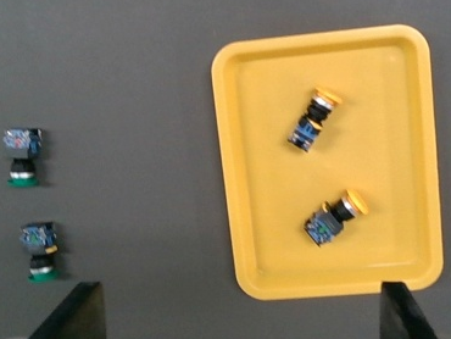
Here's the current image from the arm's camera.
<question>Any idea how wide the yellow tray at pixel <376, 145> is?</question>
<answer>265 mm</answer>
